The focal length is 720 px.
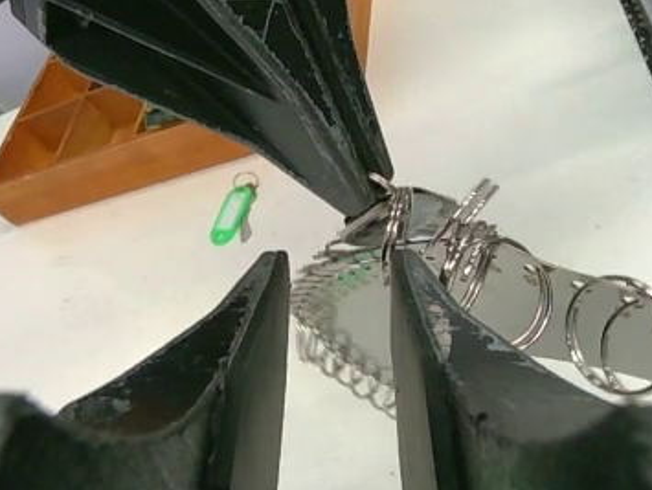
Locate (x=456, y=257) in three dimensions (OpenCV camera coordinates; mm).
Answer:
(28, 2, 153)

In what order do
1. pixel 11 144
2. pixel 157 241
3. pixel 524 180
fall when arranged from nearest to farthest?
pixel 524 180
pixel 157 241
pixel 11 144

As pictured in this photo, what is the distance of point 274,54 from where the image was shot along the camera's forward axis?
12.5cm

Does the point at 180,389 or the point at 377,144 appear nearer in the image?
the point at 180,389

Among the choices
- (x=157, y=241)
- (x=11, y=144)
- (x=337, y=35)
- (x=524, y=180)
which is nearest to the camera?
(x=337, y=35)

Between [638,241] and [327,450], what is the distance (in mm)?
188

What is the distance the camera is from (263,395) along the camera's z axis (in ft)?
0.33

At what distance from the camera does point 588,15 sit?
462mm

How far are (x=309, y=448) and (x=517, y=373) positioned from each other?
0.31 metres

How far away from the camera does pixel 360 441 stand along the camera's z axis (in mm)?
368

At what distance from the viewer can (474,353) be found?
92mm

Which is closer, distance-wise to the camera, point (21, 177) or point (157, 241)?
point (157, 241)

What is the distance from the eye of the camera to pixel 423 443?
0.09 metres

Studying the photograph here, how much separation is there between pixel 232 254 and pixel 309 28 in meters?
0.37

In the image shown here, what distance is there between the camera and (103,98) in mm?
628

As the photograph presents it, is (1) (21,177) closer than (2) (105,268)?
No

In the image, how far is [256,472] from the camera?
94 millimetres

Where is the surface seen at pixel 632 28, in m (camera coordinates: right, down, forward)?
(0.196, -0.138, 0.438)

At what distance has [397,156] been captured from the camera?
471 mm

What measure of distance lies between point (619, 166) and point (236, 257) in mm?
251

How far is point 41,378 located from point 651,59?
1.489 feet

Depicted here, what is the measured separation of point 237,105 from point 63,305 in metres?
0.44

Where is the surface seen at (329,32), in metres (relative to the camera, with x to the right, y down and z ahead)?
(0.001, -0.040, 0.133)
